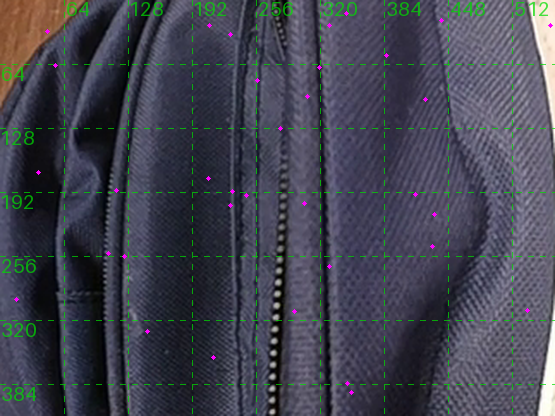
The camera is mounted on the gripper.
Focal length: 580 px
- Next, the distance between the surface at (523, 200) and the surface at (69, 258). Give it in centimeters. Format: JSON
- {"result_cm": 10.9}
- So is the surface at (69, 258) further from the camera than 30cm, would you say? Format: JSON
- {"result": false}
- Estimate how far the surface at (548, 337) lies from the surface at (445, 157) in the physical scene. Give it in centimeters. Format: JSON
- {"result_cm": 3.8}
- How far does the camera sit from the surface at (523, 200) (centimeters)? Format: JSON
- {"result_cm": 9.9}
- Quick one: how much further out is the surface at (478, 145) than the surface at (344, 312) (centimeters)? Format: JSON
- {"result_cm": 2.1}
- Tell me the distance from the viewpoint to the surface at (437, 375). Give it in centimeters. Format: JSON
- {"result_cm": 9.7}
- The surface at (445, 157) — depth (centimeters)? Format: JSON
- {"result_cm": 10.2}
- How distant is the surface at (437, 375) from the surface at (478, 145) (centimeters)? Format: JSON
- {"result_cm": 4.3}
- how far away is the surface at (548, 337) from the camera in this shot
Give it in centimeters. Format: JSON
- {"result_cm": 9.5}
